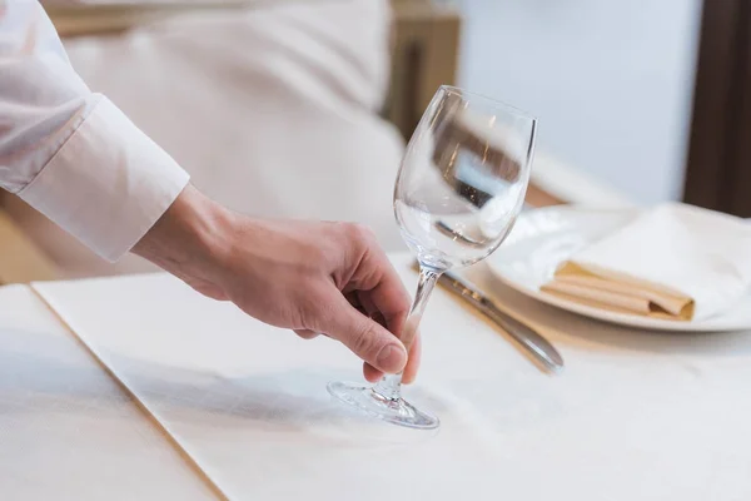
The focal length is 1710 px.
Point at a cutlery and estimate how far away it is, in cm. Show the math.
Pixel: (505, 321)
Endpoints: (443, 273), (562, 366)
Size in pixels = √((562 - 443)² + (366 - 273)²) = 151 px
Real size ≈ 10.1 cm
Distance from the camera = focal length × real size / size in pixels = 1710 × 10.1 / 151 = 114.4 cm
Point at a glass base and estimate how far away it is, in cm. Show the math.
Pixel: (383, 406)
Endpoints: (328, 386), (437, 426)
Size in pixels = √((437 - 328)² + (426 - 386)²) = 116 px
Real size ≈ 6.9 cm
Distance from the camera = focal length × real size / size in pixels = 1710 × 6.9 / 116 = 101.7 cm
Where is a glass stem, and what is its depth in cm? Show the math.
Pixel: (409, 330)
Endpoints: (386, 397), (432, 268)
Size in pixels = √((432 - 386)² + (397 - 268)²) = 137 px
Real size ≈ 8.2 cm
Distance from the camera = focal length × real size / size in pixels = 1710 × 8.2 / 137 = 102.4 cm
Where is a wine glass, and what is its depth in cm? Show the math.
Pixel: (451, 211)
Endpoints: (381, 418), (491, 100)
Size in pixels = √((491 - 381)² + (418 - 100)²) = 336 px
Real size ≈ 19.5 cm
Distance from the camera = focal length × real size / size in pixels = 1710 × 19.5 / 336 = 99.2 cm
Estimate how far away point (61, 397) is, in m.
0.994
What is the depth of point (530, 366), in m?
1.105
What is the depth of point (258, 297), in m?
1.010
